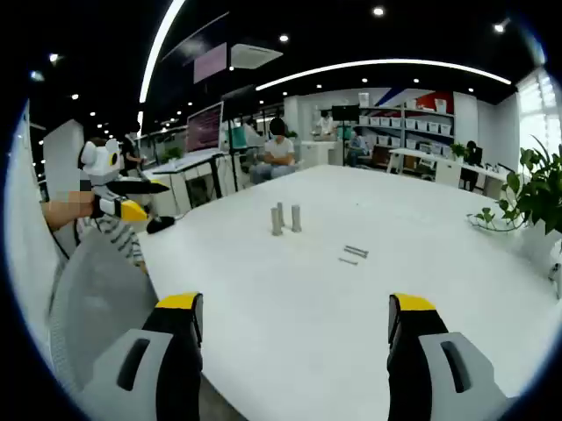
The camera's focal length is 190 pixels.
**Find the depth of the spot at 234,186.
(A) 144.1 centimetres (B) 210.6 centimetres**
B

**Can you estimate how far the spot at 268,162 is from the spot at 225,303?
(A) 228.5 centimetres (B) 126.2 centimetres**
A

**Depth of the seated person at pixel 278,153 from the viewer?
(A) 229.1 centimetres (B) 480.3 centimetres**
A

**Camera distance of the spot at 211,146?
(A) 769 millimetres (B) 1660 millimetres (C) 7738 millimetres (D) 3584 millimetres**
A

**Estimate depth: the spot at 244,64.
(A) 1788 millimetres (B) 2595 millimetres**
B

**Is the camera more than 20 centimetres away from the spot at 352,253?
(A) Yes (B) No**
A

